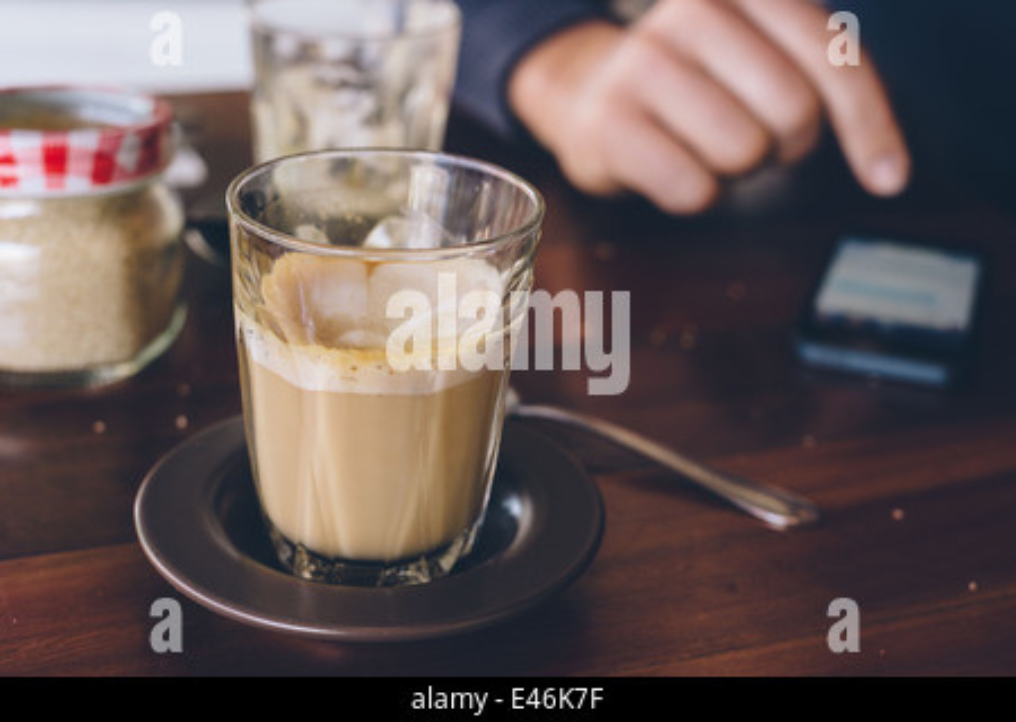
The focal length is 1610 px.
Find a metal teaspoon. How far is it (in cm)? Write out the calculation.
Location: (687, 468)
Opposite edges: (509, 393), (816, 520)
Span in the image = √((816 - 509)² + (520 - 393)²) = 332 px
Real span ≈ 10.5 cm
Depth = focal length × real span / span in the image = 1610 × 10.5 / 332 = 50.9 cm
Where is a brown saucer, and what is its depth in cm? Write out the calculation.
Location: (265, 594)
Opposite edges: (143, 544), (594, 549)
Span in the image = √((594 - 143)² + (549 - 544)²) = 451 px
Real span ≈ 12.5 cm
Depth = focal length × real span / span in the image = 1610 × 12.5 / 451 = 44.6 cm
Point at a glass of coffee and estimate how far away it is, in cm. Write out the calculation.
Location: (375, 353)
Opposite edges: (362, 583), (393, 150)
Span in the image = √((393 - 362)² + (583 - 150)²) = 434 px
Real span ≈ 12.3 cm
Depth = focal length × real span / span in the image = 1610 × 12.3 / 434 = 45.6 cm
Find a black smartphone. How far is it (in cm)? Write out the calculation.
Location: (895, 310)
Opposite edges: (800, 319), (981, 301)
Span in the image = √((981 - 800)² + (319 - 301)²) = 182 px
Real span ≈ 7.0 cm
Depth = focal length × real span / span in the image = 1610 × 7.0 / 182 = 61.9 cm
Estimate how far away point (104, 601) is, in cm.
45.3
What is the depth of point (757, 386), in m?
0.592
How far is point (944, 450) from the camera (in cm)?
55.4
